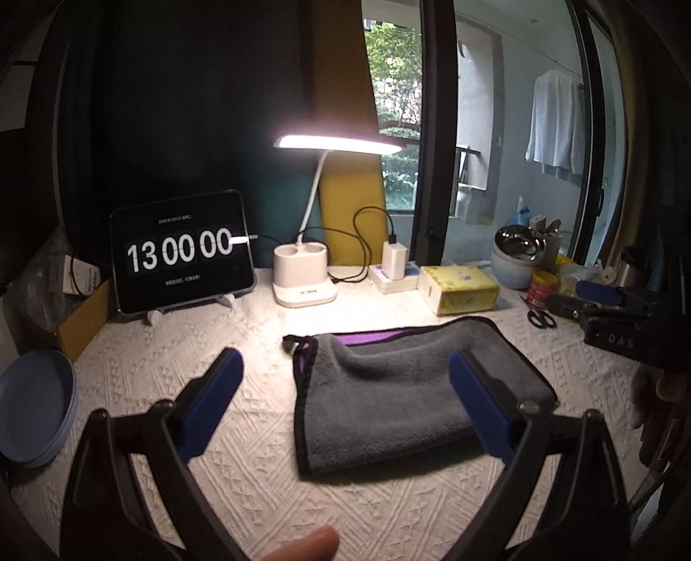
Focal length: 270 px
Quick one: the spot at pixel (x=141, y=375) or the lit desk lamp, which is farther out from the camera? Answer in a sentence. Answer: Of the lit desk lamp and the spot at pixel (x=141, y=375), the one with the larger depth is the lit desk lamp.
